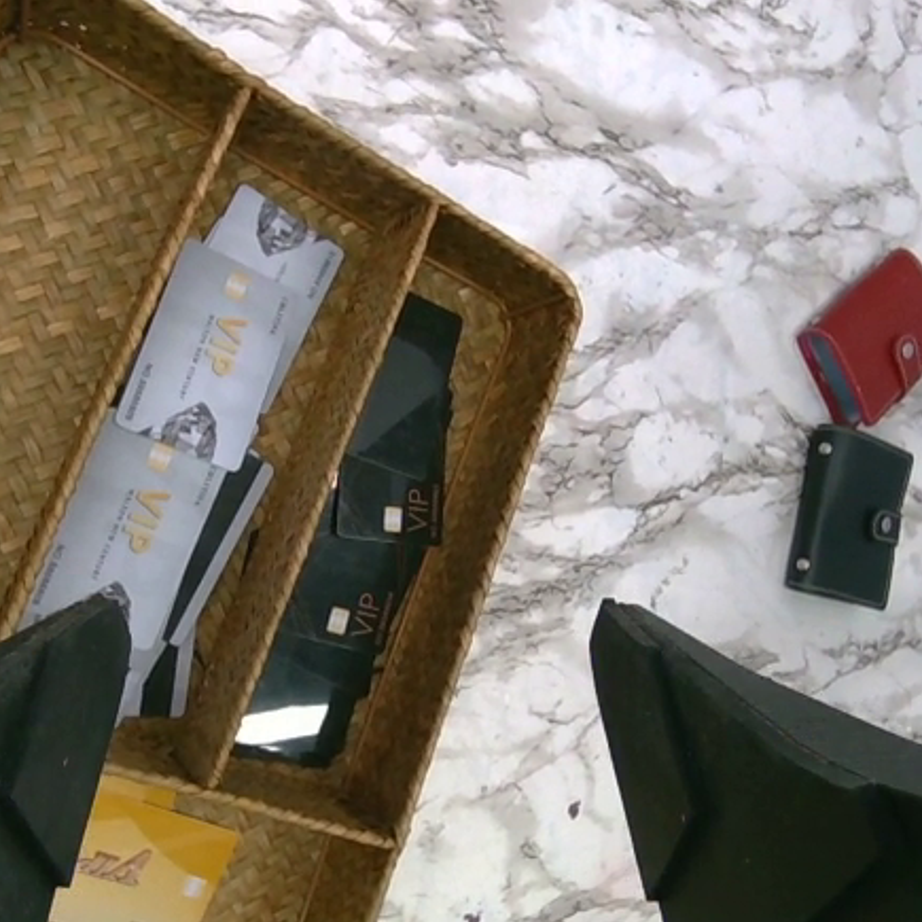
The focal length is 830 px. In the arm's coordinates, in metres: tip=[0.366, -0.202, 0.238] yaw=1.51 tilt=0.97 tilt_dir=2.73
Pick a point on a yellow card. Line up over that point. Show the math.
Yellow card: at (149, 867)
Spot straight below the gripper: (150, 568)
Error right in the picture: about 0.001 m
Error up in the picture: about -0.125 m
Picture right, in the arm's axes = (cos(yaw), sin(yaw)) = (cos(1.51), sin(1.51)) = (0.061, 0.998)
Picture up, in the arm's axes = (-sin(yaw), cos(yaw)) = (-0.998, 0.061)
Move = error right * picture right + error up * picture up = 0.001 * (0.061, 0.998) + (-0.125) * (-0.998, 0.061) = (0.125, -0.007) m
Goal = tip + move = (0.366, -0.202) + (0.125, -0.007) = (0.491, -0.209) m
Distance to move = sqrt(0.125^2 + (-0.007)^2) = 0.125 m
Lined up to begin with (within 0.02 m)? 0.125 >= 0.02, so no
